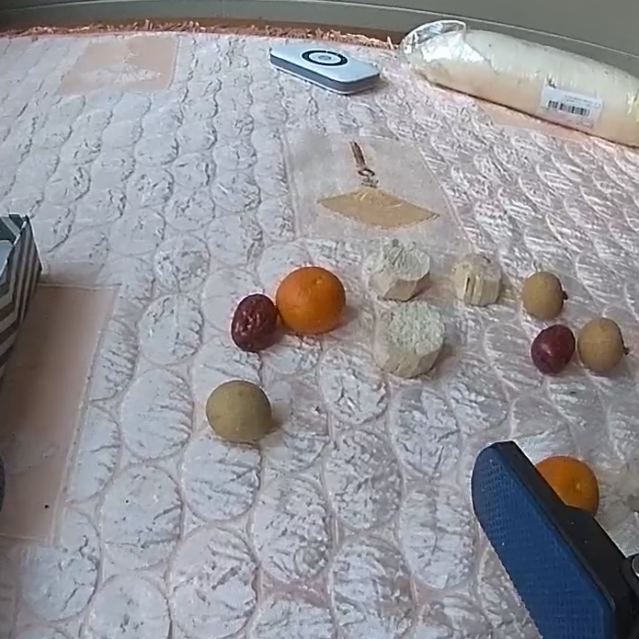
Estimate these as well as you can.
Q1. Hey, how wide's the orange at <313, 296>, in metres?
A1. Around 0.032 metres

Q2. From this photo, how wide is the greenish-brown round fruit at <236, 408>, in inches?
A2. Around 1.0 inches

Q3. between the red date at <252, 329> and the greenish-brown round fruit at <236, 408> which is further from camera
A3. The red date

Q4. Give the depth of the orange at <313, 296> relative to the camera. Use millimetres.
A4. Around 252 millimetres

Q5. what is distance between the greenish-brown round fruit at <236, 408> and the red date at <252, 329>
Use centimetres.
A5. Around 4.7 centimetres

